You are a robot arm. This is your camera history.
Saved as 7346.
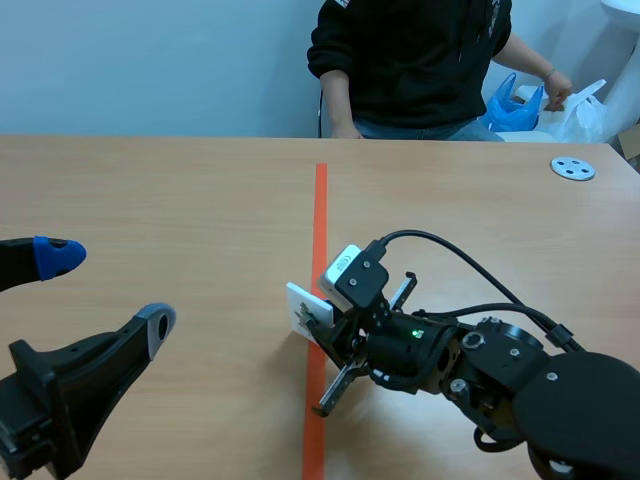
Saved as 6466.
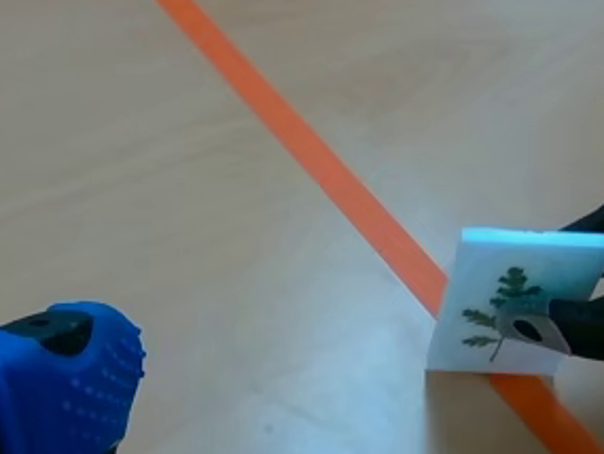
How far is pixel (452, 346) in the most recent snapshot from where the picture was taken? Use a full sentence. The distance from the camera to pixel (452, 346) in the most recent snapshot is 331 mm.
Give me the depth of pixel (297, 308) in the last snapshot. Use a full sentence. The distance from the camera to pixel (297, 308) in the last snapshot is 369 mm.
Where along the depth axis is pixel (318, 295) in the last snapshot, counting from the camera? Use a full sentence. Pixel (318, 295) in the last snapshot appears at a camera distance of 373 mm.
